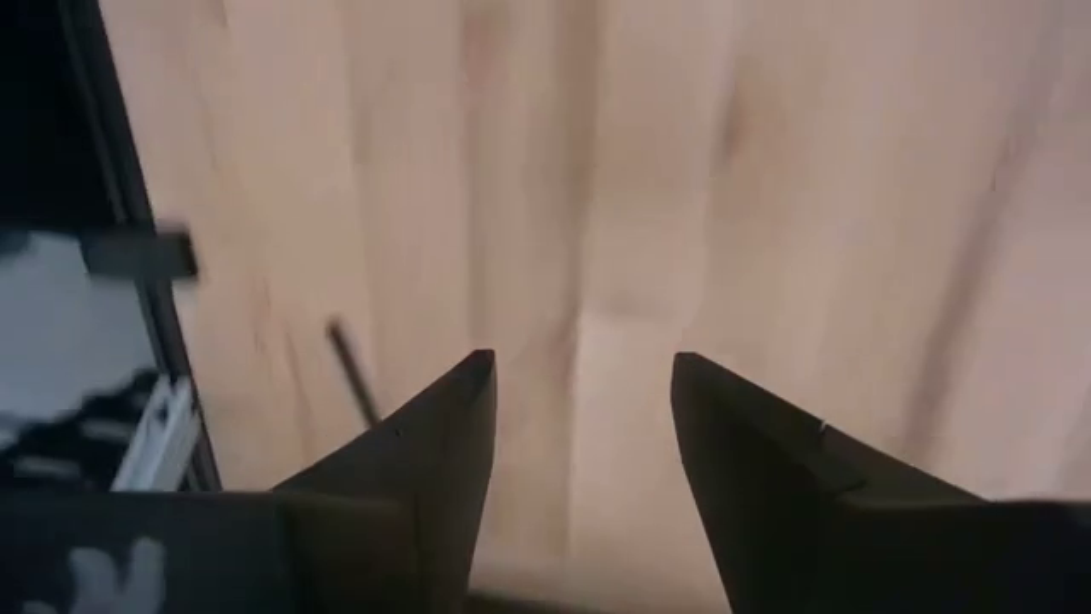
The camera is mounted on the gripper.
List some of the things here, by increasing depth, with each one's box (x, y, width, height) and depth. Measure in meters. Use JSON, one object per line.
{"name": "thin black stick", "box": [327, 319, 55, 109], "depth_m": 0.256}
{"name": "white plastic part", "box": [111, 377, 88, 114], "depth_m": 0.278}

